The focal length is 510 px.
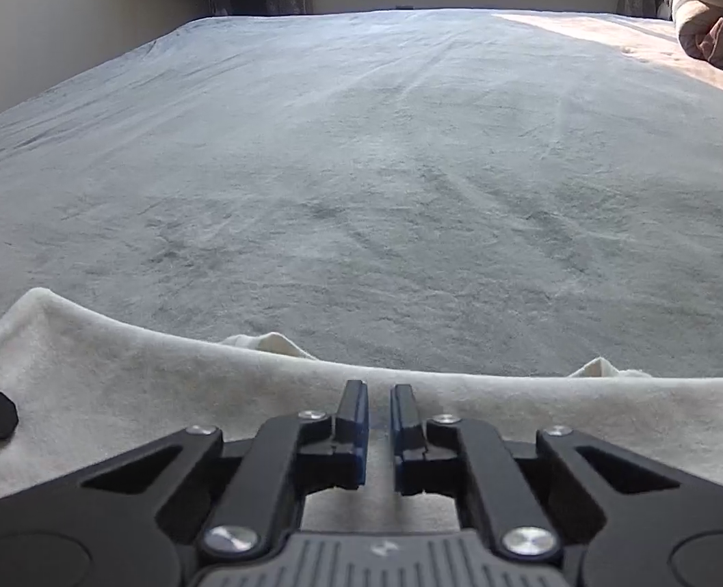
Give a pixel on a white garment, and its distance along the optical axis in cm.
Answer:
[514, 419], 14.6 cm

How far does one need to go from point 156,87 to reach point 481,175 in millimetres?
675

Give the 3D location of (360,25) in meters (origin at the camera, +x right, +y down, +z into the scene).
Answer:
(-0.006, -0.623, 1.073)

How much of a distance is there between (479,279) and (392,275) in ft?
0.150

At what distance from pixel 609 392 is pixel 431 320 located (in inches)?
4.07

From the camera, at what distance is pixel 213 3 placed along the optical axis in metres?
2.144

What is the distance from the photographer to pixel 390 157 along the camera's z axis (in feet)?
1.290

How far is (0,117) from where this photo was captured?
880 mm

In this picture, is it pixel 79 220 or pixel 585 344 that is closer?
pixel 585 344

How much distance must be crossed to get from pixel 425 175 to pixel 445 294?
135 mm

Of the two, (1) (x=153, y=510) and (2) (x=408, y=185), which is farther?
(2) (x=408, y=185)

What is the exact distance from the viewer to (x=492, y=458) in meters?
0.083

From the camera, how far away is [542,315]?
23.0cm

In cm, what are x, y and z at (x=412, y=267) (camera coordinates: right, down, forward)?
(2.7, -1.4, 27.3)

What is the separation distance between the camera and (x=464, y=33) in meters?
0.827

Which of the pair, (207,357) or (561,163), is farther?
(561,163)

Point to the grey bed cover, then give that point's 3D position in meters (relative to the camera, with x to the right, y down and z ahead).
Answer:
(377,145), at (0.013, -0.125, 0.419)

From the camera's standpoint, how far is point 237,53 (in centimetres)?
92.6

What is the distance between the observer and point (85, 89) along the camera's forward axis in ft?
3.012
